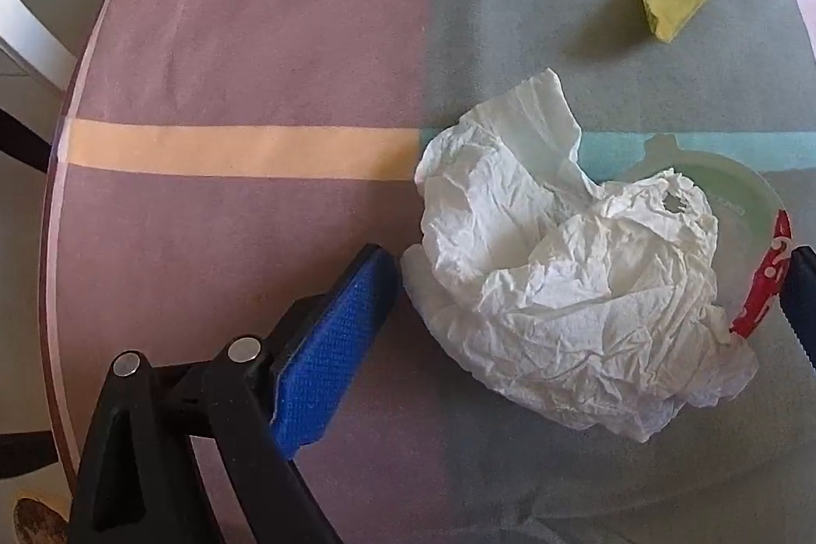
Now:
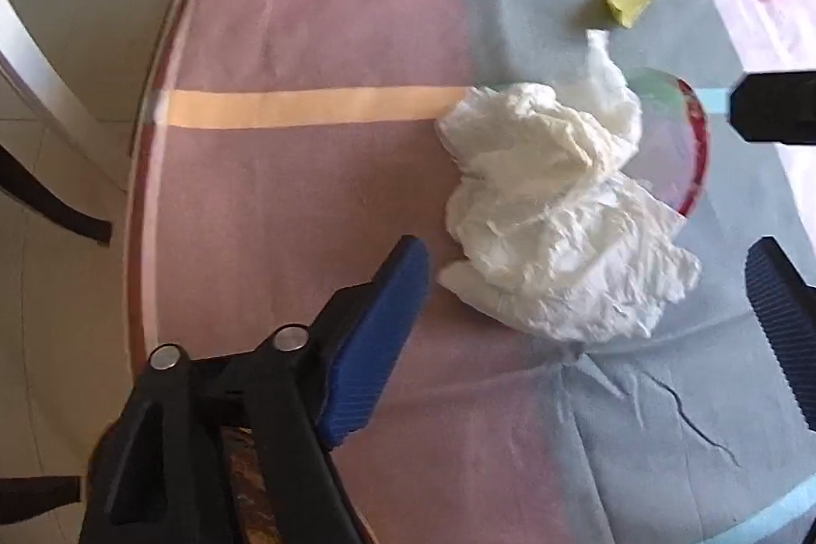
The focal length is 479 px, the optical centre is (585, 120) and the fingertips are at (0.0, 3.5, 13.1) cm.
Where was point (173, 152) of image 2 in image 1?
[71, 198]
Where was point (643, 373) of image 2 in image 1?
[613, 534]
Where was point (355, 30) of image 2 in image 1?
[276, 41]
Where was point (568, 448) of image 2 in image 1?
out of view
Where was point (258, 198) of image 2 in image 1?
[147, 267]
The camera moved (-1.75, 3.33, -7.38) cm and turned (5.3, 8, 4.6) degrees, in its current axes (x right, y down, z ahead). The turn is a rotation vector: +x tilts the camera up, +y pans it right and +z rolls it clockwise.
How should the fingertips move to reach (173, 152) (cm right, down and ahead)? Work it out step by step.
Match in image 1: (71, 198)
Lens distortion: too large to triangulate
Depth by eye ≈ 13.1 cm
Right of the camera ≈ -15.6 cm
Down from the camera ≈ 1.2 cm
Offset = (right, down, depth) − fingertips = (-15.6, 1.2, 13.1) − (0.0, 3.5, 13.1) = (-15.6, -2.3, 0.0) cm
Would closing now pinch that exact spot? no
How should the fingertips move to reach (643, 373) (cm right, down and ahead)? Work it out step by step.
Match in image 1: (613, 534)
Lens distortion: too large to triangulate
Depth by eye ≈ 16.4 cm
Right of the camera ≈ 2.2 cm
Down from the camera ≈ 9.6 cm
Offset = (right, down, depth) − fingertips = (2.2, 9.6, 16.4) − (0.0, 3.5, 13.1) = (2.2, 6.1, 3.3) cm
Would closing now pinch that exact spot? no
